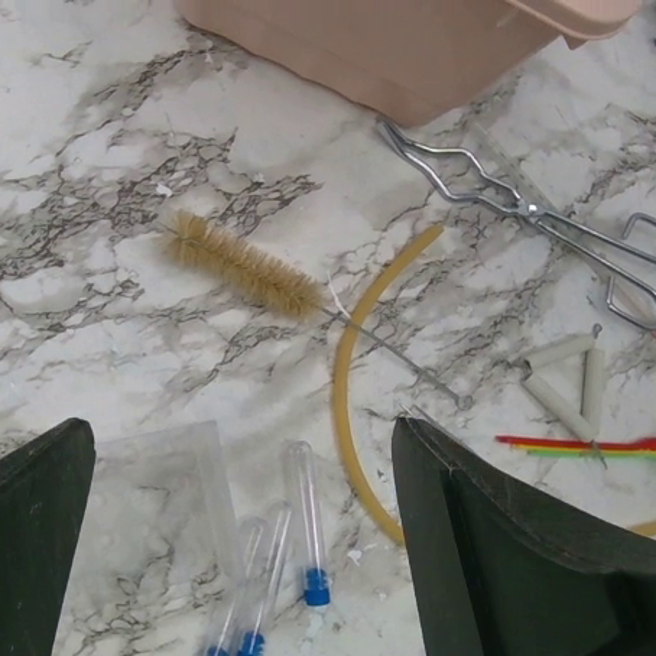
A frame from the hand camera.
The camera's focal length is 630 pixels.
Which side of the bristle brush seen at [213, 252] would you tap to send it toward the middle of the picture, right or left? left
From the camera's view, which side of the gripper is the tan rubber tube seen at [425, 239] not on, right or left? left
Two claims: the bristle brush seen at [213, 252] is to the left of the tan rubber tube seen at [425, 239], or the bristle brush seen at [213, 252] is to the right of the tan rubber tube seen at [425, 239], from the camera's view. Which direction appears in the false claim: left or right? right
